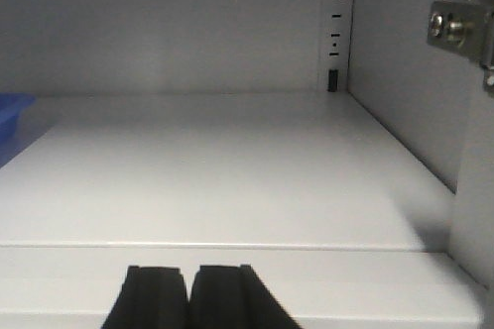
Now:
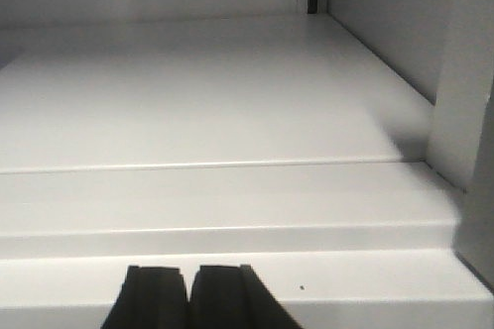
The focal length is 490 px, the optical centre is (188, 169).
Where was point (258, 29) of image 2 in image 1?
[280, 105]
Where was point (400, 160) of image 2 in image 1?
[421, 249]
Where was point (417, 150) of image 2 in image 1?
[438, 240]
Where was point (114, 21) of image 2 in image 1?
[143, 93]
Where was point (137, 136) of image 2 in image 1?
[164, 213]
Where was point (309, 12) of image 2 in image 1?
[330, 90]
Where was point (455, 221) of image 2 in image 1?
[478, 319]
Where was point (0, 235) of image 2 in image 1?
[34, 313]
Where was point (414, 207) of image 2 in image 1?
[435, 302]
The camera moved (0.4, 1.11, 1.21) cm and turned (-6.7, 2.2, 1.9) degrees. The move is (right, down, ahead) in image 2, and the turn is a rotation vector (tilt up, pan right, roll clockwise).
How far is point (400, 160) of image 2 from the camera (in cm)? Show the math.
In image 1: (421, 249)
Lens distortion: small
Without the rotation = (421, 249) rotated by (6.7, -2.2, -1.9) degrees = (397, 183)
Parallax in y = 183 - 160 = 23 px
Pixels from centre = 183 - 169 = 14 px
Depth = (focal length * move down - pixels from centre * move ahead) / parallax = (490 * 1.11 - 14 * 1.21) / 23 = (543.9 - 16.94) / 23 = 526.96 / 23 = 22.9 cm
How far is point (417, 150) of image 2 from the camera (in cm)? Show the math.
In image 1: (438, 240)
Lens distortion: small
Without the rotation = (438, 240) rotated by (6.7, -2.2, -1.9) degrees = (414, 174)
Parallax in y = 174 - 150 = 24 px
Pixels from centre = 174 - 169 = 5 px
Depth = (focal length * move down - pixels from centre * move ahead) / parallax = (490 * 1.11 - 5 * 1.21) / 24 = (543.9 - 6.05) / 24 = 537.85 / 24 = 22.4 cm
